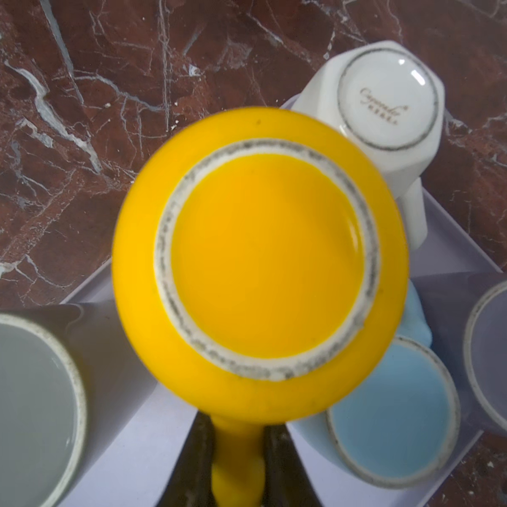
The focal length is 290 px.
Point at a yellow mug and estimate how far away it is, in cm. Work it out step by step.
Pixel: (260, 254)
Endpoints: (141, 359), (400, 220)
Apparent size = sqrt((400 - 141)^2 + (359 - 220)^2) = 294 px
True size ≈ 6.5 cm
Distance from the camera = focal length * true size / apparent size = 290 * 6.5 / 294 = 6.4 cm
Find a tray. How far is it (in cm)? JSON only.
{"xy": [125, 479], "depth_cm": 20.6}
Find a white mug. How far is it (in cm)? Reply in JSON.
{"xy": [373, 92], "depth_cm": 13.1}
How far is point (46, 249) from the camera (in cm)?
22.8
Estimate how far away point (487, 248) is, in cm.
23.9
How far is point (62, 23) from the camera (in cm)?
25.4
